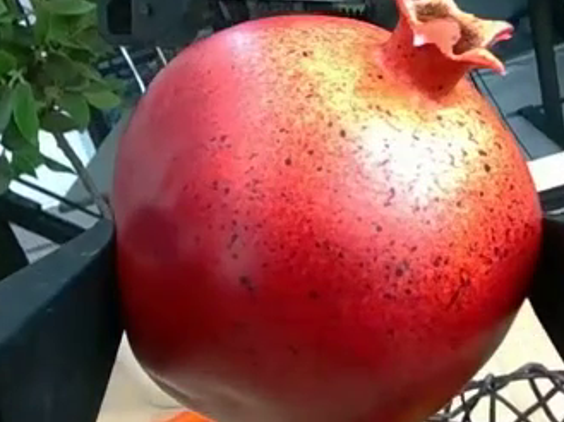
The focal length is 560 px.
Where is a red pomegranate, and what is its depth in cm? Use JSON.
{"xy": [330, 230], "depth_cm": 7.7}
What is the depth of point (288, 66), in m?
0.086
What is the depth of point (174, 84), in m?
0.092
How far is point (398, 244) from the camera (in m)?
0.077
